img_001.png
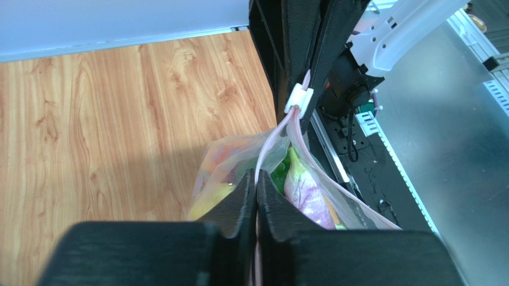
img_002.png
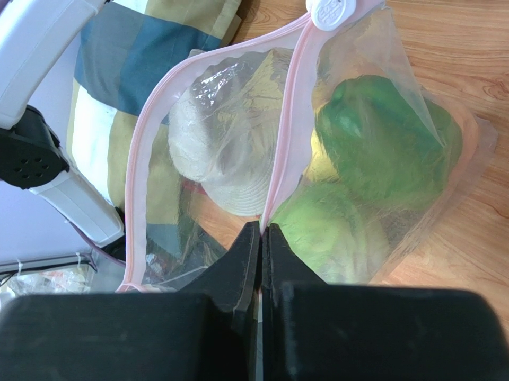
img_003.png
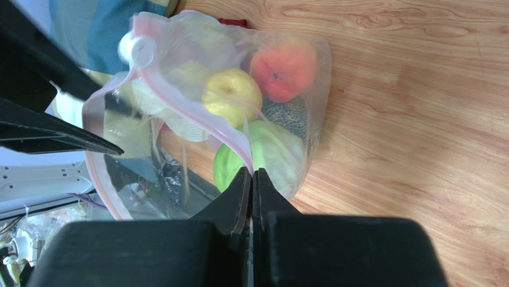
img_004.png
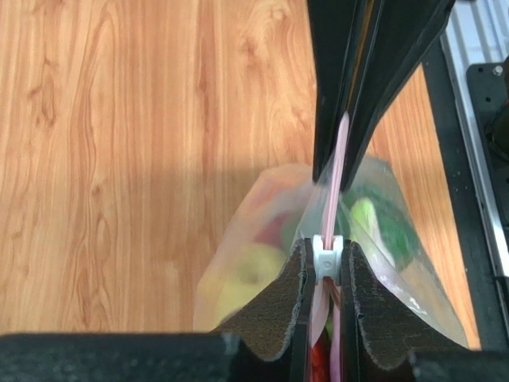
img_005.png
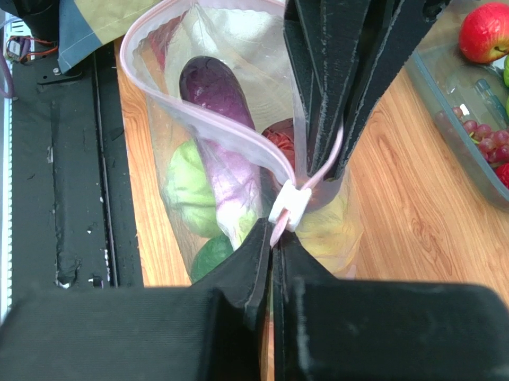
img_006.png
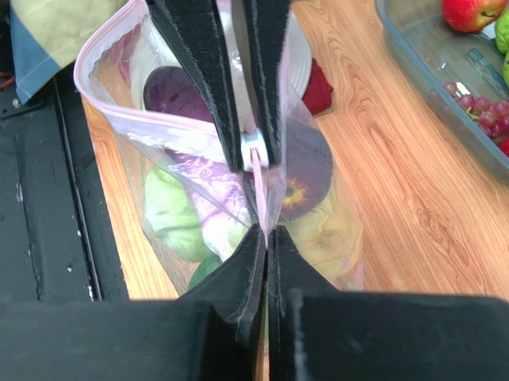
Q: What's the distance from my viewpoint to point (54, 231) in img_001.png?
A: Around 37.5 centimeters.
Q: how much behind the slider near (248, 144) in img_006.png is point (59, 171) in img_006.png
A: Close to 36.8 centimeters.
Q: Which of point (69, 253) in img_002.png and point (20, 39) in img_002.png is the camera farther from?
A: Point (69, 253) in img_002.png.
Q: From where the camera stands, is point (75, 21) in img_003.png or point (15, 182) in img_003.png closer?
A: The nearer one is point (15, 182) in img_003.png.
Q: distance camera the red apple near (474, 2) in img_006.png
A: 48.4 centimeters.
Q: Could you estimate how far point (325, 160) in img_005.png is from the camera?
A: 14.5 centimeters, roughly.
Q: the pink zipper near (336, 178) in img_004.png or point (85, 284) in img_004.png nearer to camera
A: The pink zipper near (336, 178) in img_004.png is closest.
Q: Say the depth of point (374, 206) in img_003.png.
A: About 37.3 centimeters.
